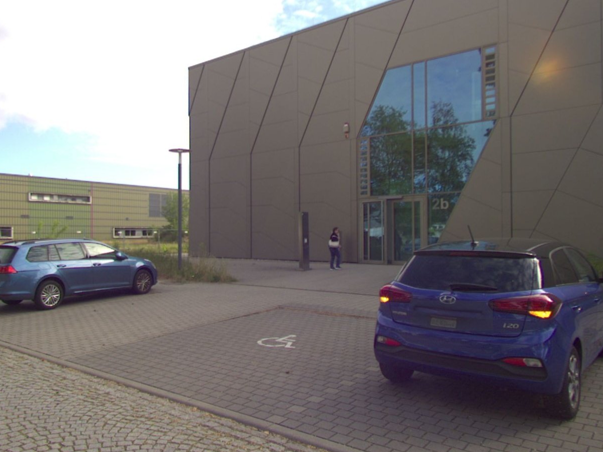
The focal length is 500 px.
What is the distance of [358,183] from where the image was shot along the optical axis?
20478 millimetres

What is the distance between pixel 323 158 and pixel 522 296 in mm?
17188

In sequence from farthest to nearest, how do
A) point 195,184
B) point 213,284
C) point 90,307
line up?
point 195,184, point 213,284, point 90,307

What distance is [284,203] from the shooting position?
22.3 meters

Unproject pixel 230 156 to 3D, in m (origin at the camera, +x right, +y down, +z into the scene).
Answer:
(-3.48, -3.33, 24.25)

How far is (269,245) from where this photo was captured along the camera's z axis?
896 inches

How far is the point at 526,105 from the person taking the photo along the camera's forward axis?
1725cm

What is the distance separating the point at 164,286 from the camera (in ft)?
46.2

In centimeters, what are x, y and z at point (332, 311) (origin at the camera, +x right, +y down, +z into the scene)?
(55, 159, 967)

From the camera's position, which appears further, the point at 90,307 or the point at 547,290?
the point at 90,307

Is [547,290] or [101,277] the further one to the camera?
[101,277]

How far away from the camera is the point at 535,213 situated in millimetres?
17079

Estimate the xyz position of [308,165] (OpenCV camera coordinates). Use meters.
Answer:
(0.24, -2.54, 21.72)

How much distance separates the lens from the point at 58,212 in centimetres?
7434

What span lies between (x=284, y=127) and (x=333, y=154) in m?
2.83

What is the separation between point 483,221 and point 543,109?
383cm

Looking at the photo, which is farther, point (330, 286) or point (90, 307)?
point (330, 286)

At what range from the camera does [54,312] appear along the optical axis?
9.66m

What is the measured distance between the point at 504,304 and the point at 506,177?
46.4ft

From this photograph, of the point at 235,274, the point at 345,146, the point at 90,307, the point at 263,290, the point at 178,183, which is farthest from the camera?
the point at 345,146

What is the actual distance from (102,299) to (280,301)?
441cm

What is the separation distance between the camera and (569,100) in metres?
16.6

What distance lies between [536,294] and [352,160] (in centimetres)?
1647
